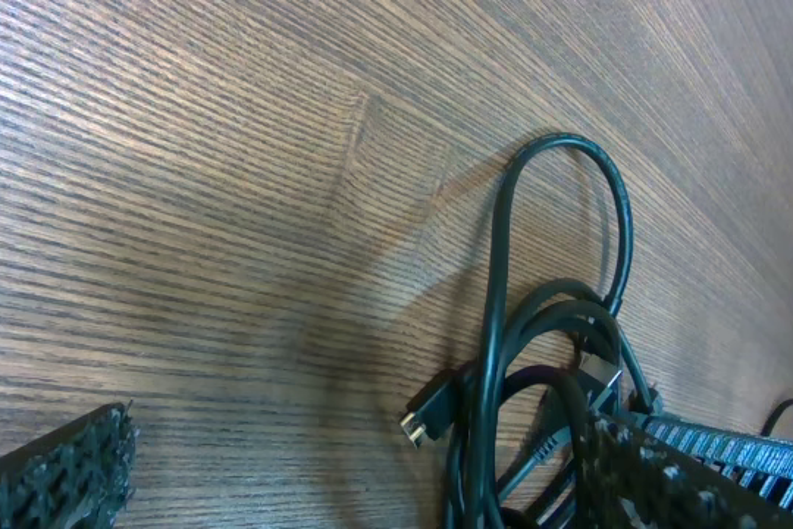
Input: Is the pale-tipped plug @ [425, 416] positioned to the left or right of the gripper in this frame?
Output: right
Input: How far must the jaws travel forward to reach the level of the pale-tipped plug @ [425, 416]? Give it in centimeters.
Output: 5.1
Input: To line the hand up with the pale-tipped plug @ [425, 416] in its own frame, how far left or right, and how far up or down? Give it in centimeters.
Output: right by 2.0 / down by 4.4
